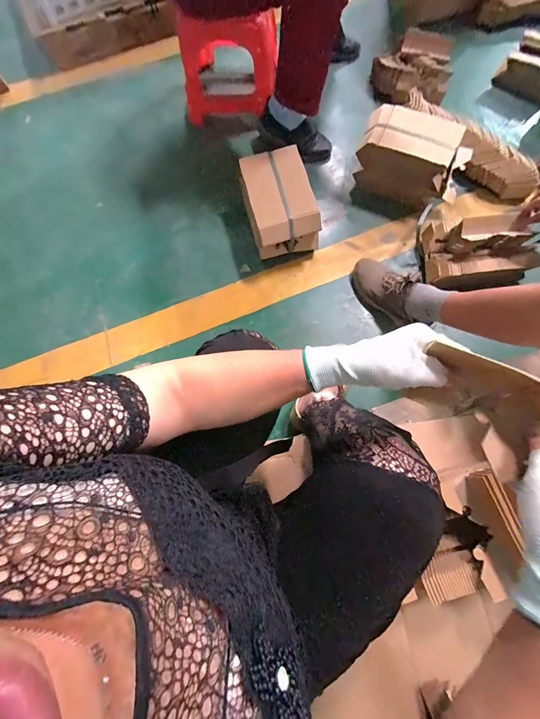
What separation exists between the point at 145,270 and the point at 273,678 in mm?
910

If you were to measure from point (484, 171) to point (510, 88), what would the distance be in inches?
17.73

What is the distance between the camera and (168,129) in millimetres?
1089

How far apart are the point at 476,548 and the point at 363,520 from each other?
264 mm

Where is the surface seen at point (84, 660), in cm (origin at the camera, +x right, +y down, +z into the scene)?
(-9.4, 15.2, 14.9)

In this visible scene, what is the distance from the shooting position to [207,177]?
36.93 inches

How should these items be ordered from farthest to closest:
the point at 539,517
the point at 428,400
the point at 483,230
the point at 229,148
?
1. the point at 229,148
2. the point at 483,230
3. the point at 428,400
4. the point at 539,517

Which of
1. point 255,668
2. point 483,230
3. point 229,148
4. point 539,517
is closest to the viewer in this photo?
point 255,668

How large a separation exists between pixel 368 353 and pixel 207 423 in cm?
19.0

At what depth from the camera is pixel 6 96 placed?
110.9 cm

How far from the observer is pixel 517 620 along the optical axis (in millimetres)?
225

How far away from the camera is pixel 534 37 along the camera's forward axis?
100.7 cm

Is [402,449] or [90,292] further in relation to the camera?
[90,292]

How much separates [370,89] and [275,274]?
0.802m

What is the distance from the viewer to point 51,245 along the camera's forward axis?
871mm

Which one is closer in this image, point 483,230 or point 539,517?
point 539,517

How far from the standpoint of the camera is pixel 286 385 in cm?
32.3

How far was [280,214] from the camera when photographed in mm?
727

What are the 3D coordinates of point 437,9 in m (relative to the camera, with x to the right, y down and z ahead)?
(0.645, -1.351, 1.135)

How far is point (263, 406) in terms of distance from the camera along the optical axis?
1.078ft

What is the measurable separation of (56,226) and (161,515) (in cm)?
100.0

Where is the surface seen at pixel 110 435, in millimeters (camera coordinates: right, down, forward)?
(-129, 62, 238)
